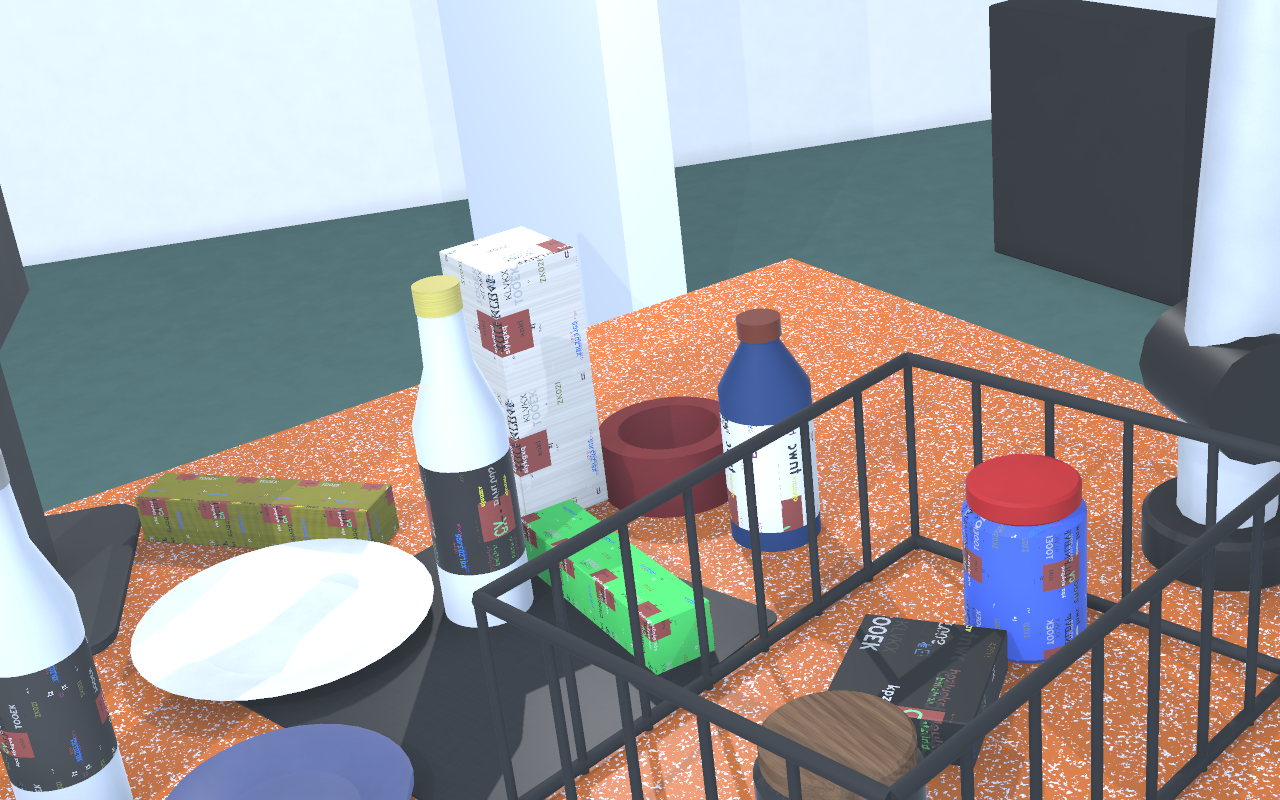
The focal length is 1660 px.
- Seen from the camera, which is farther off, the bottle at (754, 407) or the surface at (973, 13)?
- The surface at (973, 13)
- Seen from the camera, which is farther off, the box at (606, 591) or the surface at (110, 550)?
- The surface at (110, 550)
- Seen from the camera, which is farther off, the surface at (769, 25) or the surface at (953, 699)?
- The surface at (769, 25)
